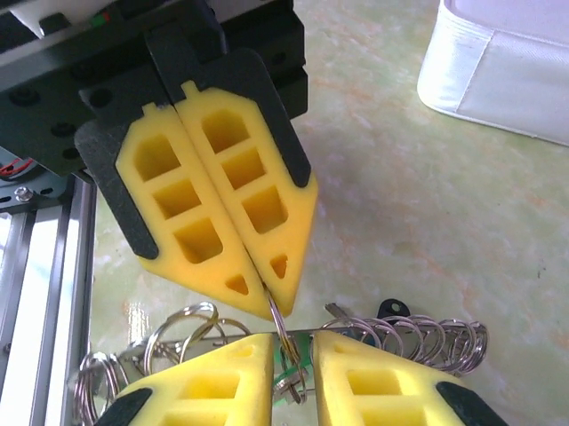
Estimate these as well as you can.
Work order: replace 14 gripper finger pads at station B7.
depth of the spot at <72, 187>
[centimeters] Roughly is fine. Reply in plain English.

The spot at <72, 187> sits 32 centimeters from the camera.

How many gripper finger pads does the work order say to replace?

The work order says to replace 14 gripper finger pads.

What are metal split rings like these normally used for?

Holding keys together

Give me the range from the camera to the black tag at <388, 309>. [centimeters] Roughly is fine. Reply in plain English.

In this image, the depth of the black tag at <388, 309> is roughly 24 centimeters.

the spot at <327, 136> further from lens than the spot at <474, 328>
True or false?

True.

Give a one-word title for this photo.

Grippers

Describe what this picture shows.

Two robot grippers with yellow fingers meet over a cluster of silvery metal rings on a pale marbled surface, with a white box nearby.

